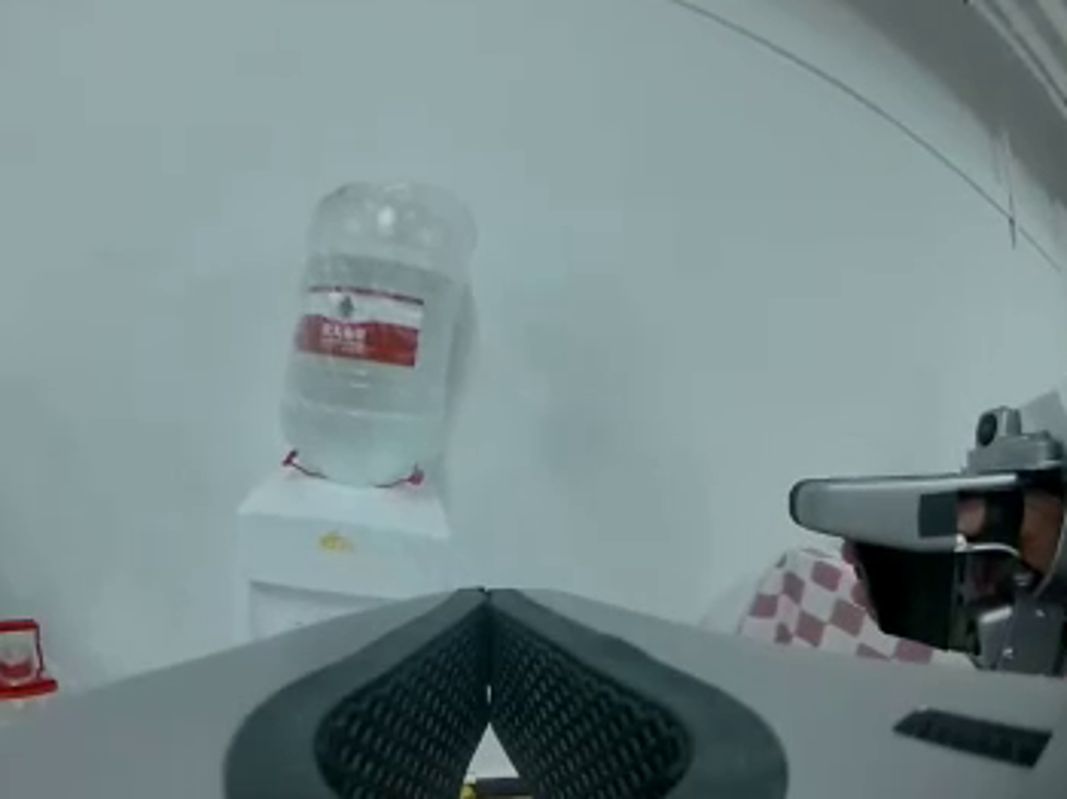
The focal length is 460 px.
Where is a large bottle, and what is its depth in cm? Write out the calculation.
Pixel: (391, 251)
Edges: (354, 484), (399, 186)
Size in pixels = sqrt((399 - 354)^2 + (484 - 186)^2) = 301 px
True size ≈ 44.0 cm
Depth = focal length * true size / size in pixels = 460 * 44.0 / 301 = 67.2 cm
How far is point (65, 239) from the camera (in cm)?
73.3
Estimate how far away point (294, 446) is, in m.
0.661
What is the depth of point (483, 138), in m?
0.893
